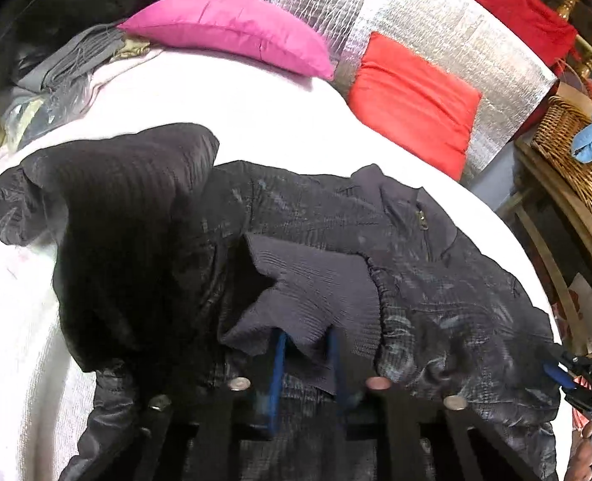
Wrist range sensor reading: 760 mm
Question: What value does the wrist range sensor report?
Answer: 760 mm

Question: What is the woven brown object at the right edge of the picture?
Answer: It is a wicker basket.

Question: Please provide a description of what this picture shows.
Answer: A dark garment lies spread on a white surface in front of a gripper, with cushions, a pile of fabric and a wicker basket around the edges of the scene.

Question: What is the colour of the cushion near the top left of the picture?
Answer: The cushion is bright pink.

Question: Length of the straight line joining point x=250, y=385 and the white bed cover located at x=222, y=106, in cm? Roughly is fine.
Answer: approximately 39 centimetres

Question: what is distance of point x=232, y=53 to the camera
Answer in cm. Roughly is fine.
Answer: approximately 34 centimetres

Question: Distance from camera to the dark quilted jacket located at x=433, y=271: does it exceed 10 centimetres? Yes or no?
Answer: yes

